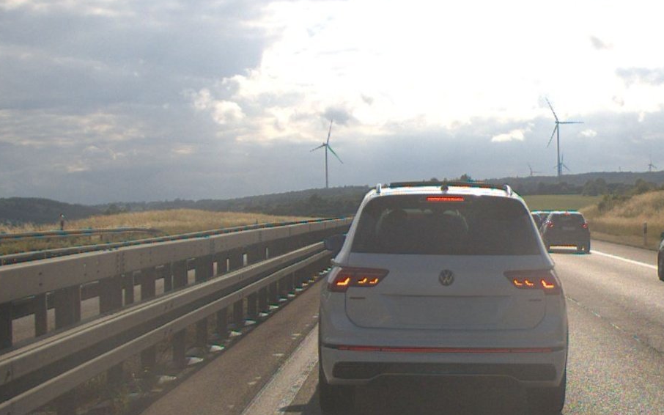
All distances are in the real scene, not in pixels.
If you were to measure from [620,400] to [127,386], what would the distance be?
3.94m

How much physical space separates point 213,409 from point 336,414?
1036mm

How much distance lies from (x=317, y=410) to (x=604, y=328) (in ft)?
22.2

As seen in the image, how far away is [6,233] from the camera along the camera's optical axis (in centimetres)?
4776

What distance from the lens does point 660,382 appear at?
1025 centimetres

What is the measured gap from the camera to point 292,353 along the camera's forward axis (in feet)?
40.6

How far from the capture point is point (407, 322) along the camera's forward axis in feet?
26.0

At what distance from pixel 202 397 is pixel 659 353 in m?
5.22

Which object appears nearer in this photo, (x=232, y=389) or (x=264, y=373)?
(x=232, y=389)

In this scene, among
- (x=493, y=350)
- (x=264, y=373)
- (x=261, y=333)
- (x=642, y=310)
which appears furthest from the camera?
(x=642, y=310)

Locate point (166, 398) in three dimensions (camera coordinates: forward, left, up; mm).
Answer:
(9962, 1361, -1507)

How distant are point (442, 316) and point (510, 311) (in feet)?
1.51

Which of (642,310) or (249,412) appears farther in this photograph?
(642,310)

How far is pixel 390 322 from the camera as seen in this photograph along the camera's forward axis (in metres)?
7.92

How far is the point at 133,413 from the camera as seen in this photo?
30.5 ft

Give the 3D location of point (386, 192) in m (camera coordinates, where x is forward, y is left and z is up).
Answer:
(8.36, -0.38, 0.10)

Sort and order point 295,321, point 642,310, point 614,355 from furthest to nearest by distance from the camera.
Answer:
point 642,310
point 295,321
point 614,355

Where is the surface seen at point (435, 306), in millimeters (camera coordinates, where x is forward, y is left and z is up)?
(7872, -691, -633)

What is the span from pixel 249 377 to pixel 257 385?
0.46 metres

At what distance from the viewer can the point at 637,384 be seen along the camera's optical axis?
999 centimetres

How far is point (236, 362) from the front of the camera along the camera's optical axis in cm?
1188

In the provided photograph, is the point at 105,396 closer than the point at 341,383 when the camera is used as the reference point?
No

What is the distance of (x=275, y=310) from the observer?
18.7 metres
